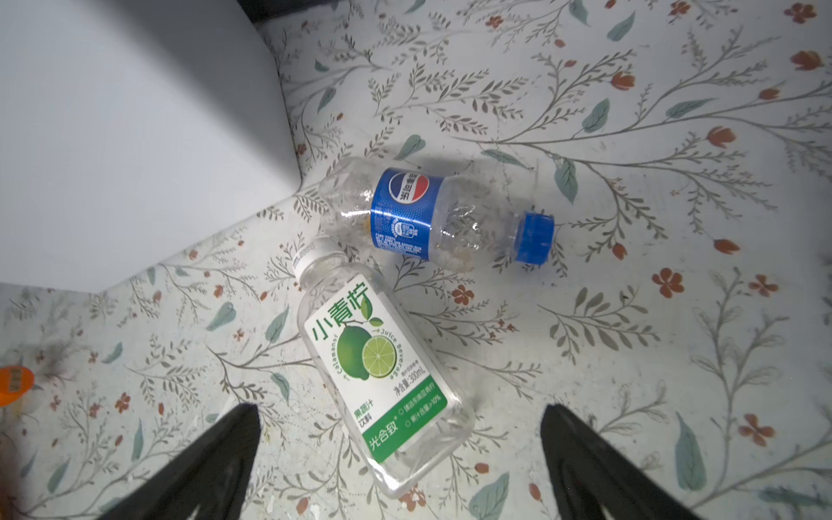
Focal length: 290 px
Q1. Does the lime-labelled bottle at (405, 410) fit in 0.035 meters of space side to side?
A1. no

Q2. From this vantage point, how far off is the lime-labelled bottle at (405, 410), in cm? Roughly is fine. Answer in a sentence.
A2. From where the picture was taken, the lime-labelled bottle at (405, 410) is about 17 centimeters away.

